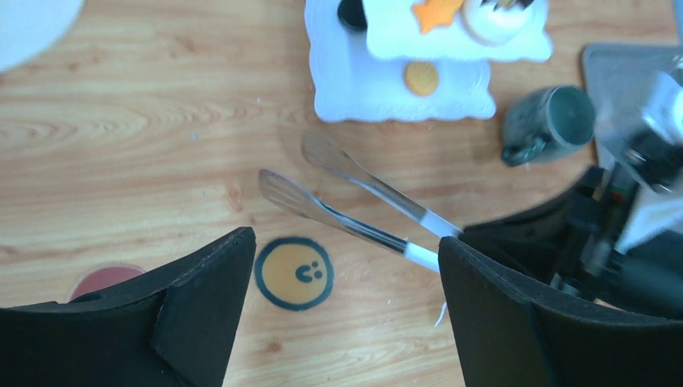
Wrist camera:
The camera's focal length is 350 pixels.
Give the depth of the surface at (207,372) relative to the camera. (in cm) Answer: roughly 10.2 centimetres
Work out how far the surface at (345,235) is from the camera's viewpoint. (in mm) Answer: roughly 417 millimetres
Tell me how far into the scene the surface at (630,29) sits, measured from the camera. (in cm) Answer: roughly 58.4 centimetres
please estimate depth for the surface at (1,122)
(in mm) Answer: roughly 335 millimetres
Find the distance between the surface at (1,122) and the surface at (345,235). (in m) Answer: roughly 0.364 metres
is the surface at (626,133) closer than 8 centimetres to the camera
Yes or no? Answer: no
